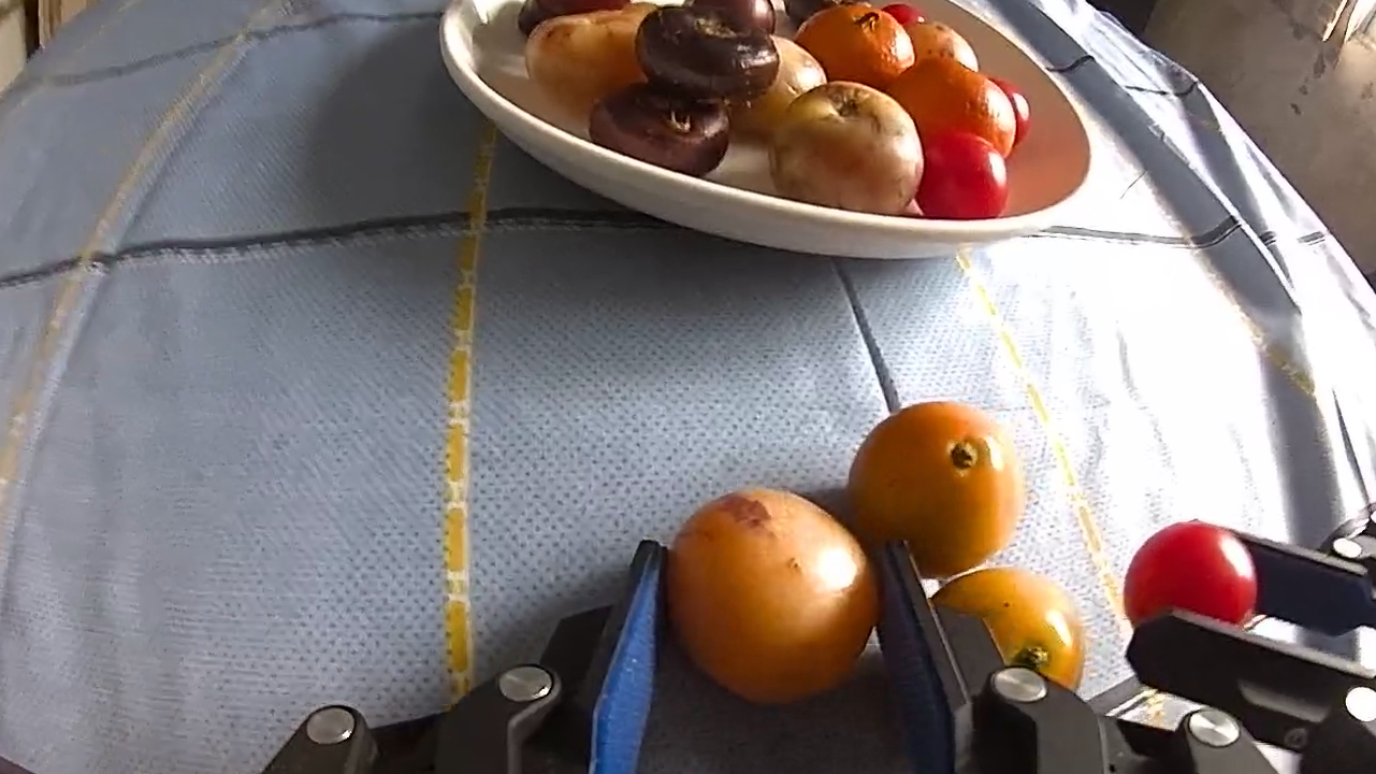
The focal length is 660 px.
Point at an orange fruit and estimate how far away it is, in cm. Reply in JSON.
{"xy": [938, 477], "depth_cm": 12.3}
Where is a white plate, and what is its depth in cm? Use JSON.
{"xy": [735, 201], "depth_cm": 15.0}
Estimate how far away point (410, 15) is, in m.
0.247
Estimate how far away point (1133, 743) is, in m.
0.072
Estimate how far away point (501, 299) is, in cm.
16.2
